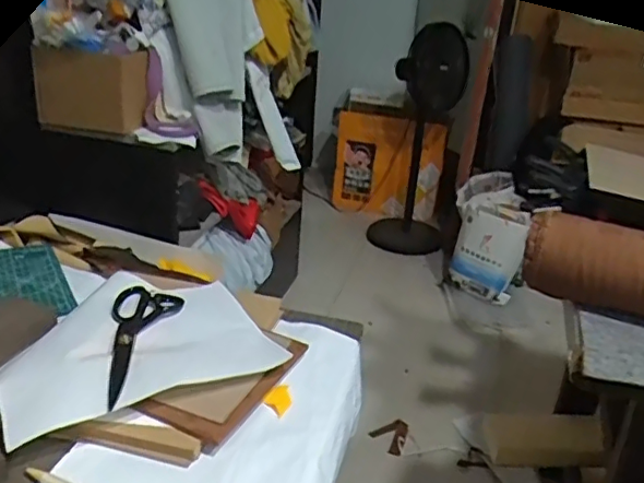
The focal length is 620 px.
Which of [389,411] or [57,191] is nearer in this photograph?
[57,191]

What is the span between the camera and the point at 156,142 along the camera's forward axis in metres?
1.242

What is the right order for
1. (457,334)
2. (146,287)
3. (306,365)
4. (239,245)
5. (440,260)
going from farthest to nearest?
(440,260)
(457,334)
(239,245)
(146,287)
(306,365)

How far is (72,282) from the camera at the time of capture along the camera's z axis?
866 mm

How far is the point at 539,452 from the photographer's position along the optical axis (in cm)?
133.3

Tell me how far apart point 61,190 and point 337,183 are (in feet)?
5.737

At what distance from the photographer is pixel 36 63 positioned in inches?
47.38

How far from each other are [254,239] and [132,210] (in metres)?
0.413

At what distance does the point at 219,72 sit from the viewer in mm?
1344

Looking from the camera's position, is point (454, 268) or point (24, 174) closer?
point (24, 174)

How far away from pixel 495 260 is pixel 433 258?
0.462 metres

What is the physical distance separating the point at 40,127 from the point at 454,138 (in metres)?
1.827

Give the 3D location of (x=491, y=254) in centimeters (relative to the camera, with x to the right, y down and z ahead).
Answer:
(57.7, 4.3, 211.5)

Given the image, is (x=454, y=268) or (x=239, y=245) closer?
(x=239, y=245)

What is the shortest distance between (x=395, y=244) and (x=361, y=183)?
329mm

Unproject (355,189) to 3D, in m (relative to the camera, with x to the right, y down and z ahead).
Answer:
(0.154, -0.240, 2.884)

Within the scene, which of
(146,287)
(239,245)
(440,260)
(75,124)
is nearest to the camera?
(146,287)

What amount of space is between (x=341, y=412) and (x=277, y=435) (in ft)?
0.255

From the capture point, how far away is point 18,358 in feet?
2.180

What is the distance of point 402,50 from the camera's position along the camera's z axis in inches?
101.77

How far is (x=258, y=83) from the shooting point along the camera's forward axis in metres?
1.557

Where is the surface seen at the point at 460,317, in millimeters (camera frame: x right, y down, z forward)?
(483, 265, 2176)

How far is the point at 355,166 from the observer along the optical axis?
2889 mm
